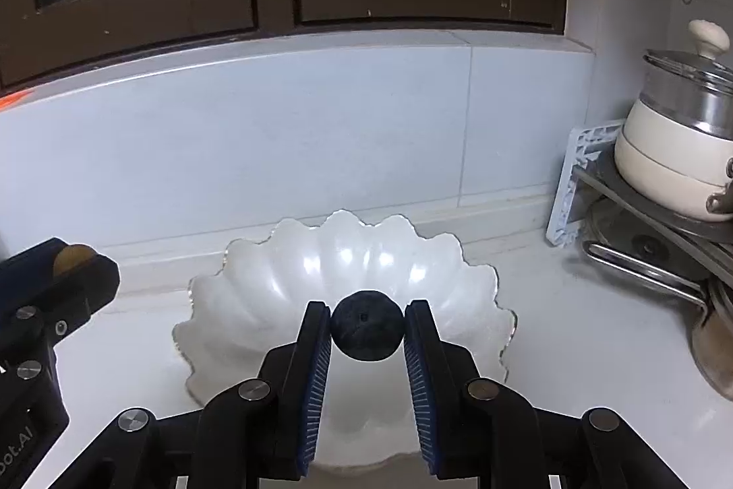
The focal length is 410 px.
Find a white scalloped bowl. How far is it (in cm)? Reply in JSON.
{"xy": [249, 308], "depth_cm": 38.7}
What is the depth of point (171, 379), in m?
0.331
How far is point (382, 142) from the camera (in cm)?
43.2
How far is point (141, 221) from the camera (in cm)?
40.4
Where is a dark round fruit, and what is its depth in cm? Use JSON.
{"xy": [366, 320], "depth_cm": 11.6}
